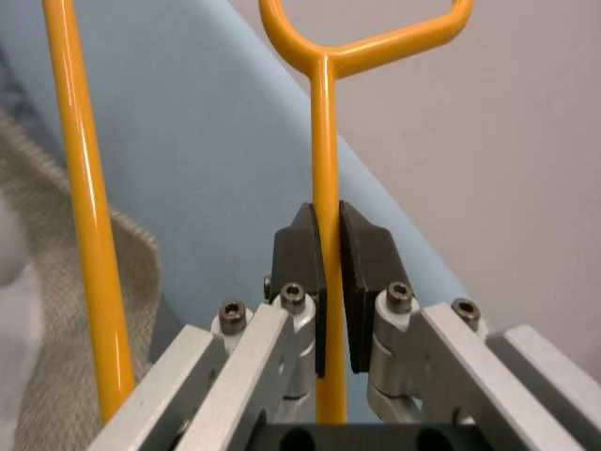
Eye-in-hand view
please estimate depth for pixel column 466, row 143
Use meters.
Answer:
About 0.545 meters
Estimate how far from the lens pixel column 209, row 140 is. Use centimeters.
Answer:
About 52.8 centimeters
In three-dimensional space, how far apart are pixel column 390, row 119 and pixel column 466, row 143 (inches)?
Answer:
About 5.4 inches
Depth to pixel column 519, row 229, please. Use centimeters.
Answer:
About 52.5 centimeters
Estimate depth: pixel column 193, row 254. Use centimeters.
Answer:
About 54.5 centimeters
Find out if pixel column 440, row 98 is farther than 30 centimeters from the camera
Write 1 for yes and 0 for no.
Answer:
1
